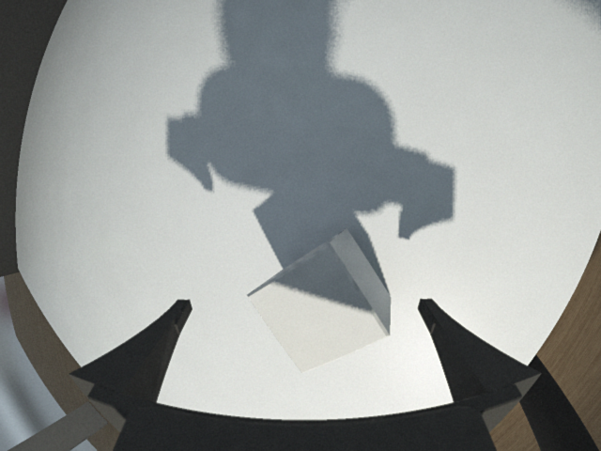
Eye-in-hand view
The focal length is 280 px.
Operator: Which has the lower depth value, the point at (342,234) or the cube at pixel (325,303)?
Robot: Pretty sure it's the cube at pixel (325,303).
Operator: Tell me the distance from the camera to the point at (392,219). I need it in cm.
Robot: The camera is 15.2 cm from the point at (392,219).
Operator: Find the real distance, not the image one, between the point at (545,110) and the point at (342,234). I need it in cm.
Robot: Around 15.2 cm, point to point.
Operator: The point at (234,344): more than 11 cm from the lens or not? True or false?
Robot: true
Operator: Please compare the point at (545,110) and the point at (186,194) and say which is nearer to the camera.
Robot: The point at (545,110) is in front.
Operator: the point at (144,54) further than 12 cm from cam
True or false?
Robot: true
